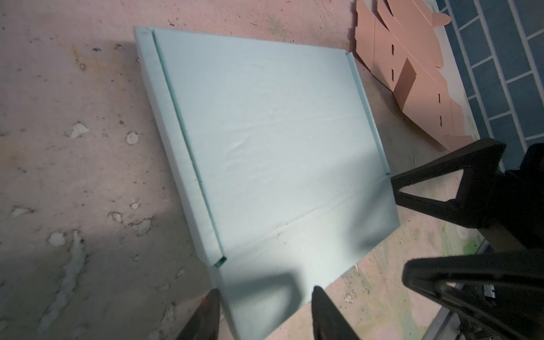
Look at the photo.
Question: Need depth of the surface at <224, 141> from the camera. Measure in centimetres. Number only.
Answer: 9.4

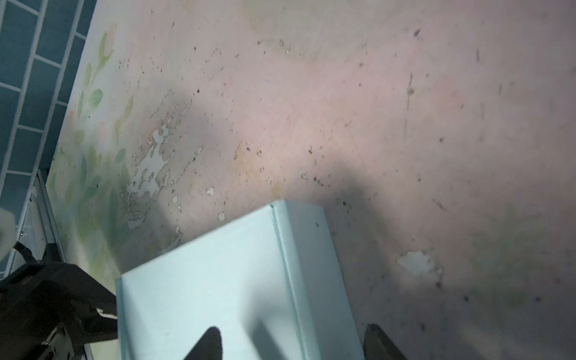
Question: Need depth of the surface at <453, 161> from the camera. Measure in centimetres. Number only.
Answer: 10.5

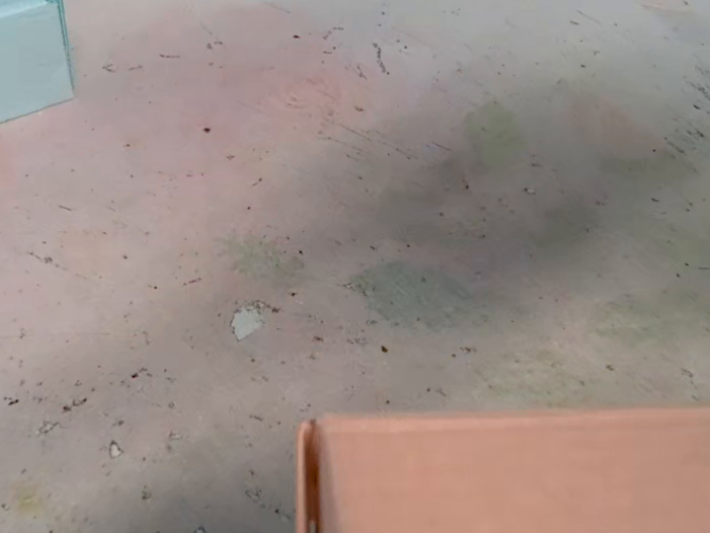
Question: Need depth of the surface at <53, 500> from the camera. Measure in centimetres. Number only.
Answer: 18.1

